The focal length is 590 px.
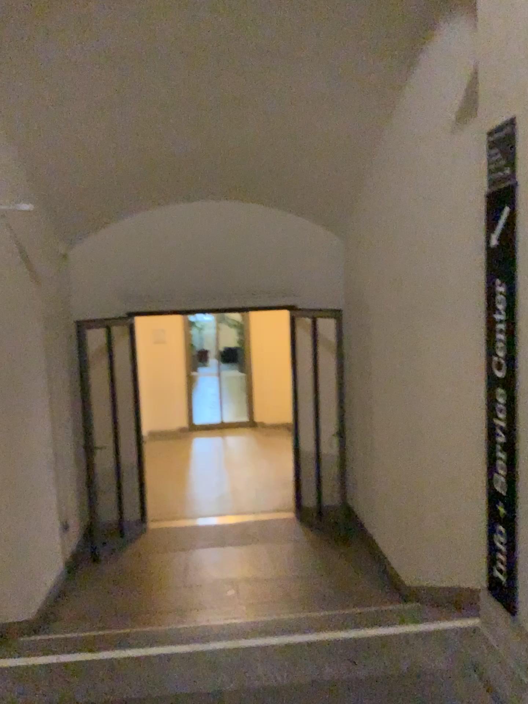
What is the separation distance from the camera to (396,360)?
4.47 meters

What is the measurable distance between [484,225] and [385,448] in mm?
3078

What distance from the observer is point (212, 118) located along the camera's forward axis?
184 inches

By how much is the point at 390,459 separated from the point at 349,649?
7.68 ft

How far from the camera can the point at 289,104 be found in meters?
4.48

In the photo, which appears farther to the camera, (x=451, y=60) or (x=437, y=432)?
(x=437, y=432)

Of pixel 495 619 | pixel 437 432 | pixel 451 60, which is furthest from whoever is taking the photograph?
pixel 437 432

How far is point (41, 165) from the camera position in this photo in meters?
4.54

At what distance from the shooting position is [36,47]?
12.1 ft

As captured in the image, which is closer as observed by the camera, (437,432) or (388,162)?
(437,432)

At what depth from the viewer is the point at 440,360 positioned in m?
3.59

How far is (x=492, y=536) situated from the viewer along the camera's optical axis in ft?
7.07

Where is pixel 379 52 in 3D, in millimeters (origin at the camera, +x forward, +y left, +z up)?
(3855, -744, 1937)

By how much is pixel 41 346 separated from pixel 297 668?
3.33 m

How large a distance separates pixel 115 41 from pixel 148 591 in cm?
407

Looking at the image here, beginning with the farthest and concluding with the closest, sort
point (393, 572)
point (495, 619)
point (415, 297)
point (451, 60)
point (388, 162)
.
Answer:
point (393, 572) → point (388, 162) → point (415, 297) → point (451, 60) → point (495, 619)

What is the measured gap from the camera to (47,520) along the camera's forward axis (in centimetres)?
458

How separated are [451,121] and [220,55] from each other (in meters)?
1.79

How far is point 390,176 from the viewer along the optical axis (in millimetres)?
4344

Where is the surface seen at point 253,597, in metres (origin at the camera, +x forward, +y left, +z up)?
(4.66, 0.10, -1.94)

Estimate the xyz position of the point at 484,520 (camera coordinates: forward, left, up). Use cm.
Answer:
(310, -115, -89)

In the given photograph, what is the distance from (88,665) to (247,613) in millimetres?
2037

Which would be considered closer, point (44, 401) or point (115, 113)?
point (115, 113)
